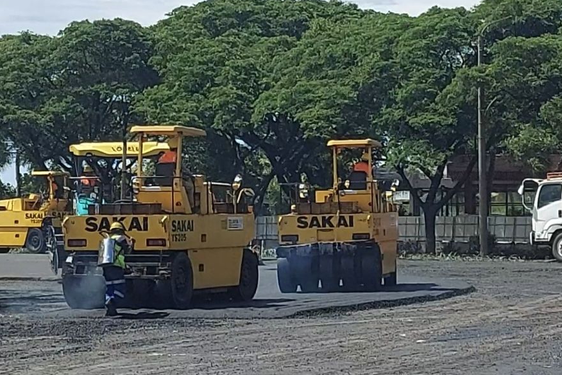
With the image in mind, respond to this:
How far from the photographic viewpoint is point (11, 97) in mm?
51079

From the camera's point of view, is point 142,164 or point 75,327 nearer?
point 75,327

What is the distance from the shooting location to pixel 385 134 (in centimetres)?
4290

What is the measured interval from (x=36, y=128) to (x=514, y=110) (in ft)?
63.4

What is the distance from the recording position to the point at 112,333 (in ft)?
56.6

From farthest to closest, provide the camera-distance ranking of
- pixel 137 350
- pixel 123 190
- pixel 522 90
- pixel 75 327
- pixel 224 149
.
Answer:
pixel 224 149, pixel 522 90, pixel 123 190, pixel 75 327, pixel 137 350

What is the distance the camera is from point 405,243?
155ft

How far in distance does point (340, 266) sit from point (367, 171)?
240cm

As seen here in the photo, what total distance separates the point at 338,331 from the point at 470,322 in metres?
2.41

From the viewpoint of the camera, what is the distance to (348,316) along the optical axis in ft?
64.9

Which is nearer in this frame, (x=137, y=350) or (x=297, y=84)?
(x=137, y=350)

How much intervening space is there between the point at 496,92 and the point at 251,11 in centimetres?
1717

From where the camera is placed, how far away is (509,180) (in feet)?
182

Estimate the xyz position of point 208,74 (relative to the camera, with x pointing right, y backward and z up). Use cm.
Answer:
(-267, -4715, 418)

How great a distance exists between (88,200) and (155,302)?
2614 mm

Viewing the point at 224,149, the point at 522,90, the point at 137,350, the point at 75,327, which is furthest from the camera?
the point at 224,149

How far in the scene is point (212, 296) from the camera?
75.0 ft

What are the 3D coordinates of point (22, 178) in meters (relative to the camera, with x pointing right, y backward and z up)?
(-13.32, -65.63, 0.48)

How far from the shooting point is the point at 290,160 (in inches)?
1894

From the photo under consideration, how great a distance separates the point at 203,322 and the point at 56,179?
89.3ft

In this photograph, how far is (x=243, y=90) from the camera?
152 ft

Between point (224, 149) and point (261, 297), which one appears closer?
point (261, 297)

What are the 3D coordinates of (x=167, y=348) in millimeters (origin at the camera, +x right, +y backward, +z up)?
(-1364, -15373, -1944)
